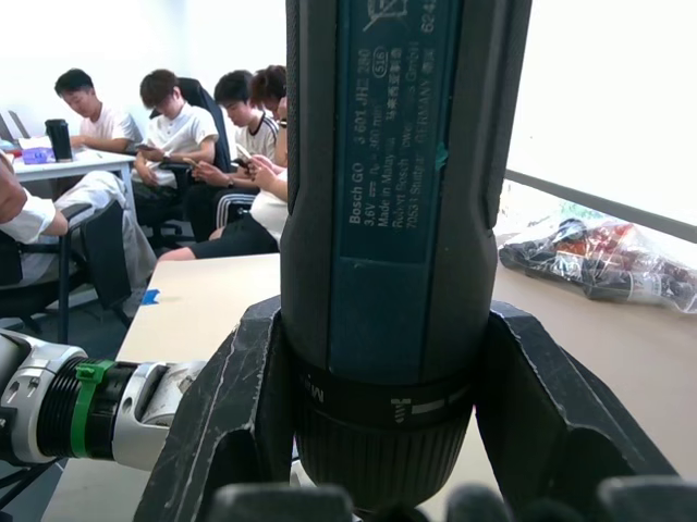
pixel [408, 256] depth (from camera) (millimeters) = 62
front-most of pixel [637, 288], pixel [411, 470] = pixel [411, 470]
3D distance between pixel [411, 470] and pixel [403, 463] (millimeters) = 3
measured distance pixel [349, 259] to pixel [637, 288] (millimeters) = 585
